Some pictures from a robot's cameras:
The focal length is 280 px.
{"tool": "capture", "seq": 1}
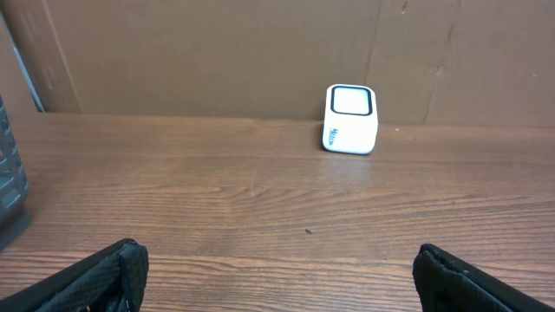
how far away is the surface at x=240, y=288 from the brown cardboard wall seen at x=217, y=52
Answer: 47.2 cm
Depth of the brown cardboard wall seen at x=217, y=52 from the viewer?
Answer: 58.0 cm
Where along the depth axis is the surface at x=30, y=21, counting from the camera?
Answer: 58.5 cm
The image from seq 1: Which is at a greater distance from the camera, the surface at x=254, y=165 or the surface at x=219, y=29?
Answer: The surface at x=219, y=29
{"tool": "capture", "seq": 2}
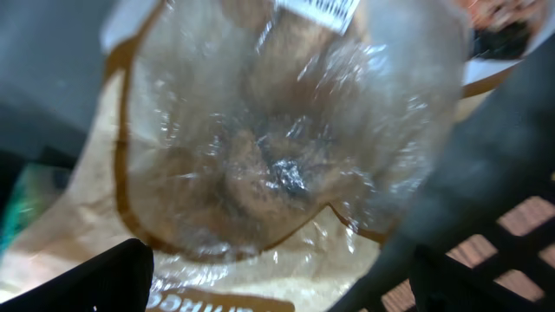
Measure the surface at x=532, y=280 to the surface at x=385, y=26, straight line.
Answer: 12.0 cm
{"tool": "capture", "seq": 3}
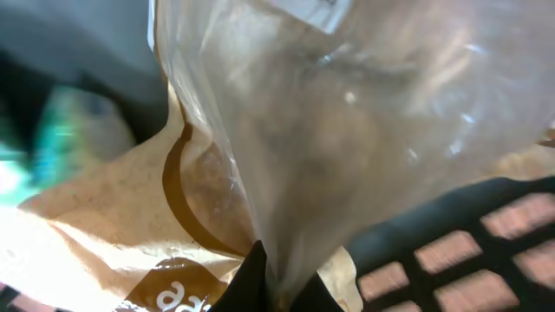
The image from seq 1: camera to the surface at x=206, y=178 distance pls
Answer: 42.1 cm
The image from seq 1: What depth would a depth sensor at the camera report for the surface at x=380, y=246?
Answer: 31.6 cm
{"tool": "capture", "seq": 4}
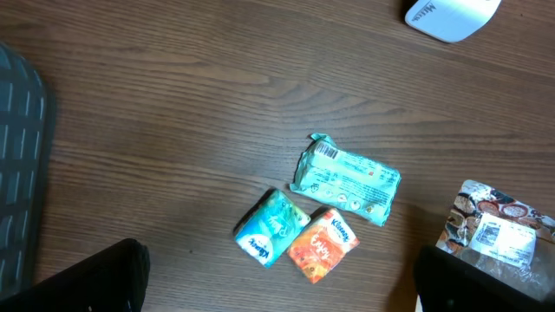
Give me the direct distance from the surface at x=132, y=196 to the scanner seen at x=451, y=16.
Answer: 43.1 cm
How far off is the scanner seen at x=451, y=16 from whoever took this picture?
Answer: 33.9 cm
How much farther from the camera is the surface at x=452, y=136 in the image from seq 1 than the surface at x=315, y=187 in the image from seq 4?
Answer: 24.3 cm
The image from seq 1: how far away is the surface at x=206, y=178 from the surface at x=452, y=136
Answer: 48.8 cm
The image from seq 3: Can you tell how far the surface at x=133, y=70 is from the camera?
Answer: 13.9 cm
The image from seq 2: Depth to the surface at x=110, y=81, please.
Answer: 10.4 cm
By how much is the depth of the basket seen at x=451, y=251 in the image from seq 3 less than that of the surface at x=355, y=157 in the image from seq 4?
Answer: 19.0 cm
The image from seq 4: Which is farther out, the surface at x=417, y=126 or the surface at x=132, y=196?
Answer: The surface at x=417, y=126
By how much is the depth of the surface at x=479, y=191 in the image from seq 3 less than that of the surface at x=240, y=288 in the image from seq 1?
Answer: 12.3 cm
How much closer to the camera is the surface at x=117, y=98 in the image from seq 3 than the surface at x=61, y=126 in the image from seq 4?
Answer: 15.5 cm
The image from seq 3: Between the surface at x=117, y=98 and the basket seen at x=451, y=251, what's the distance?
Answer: 18.8 cm
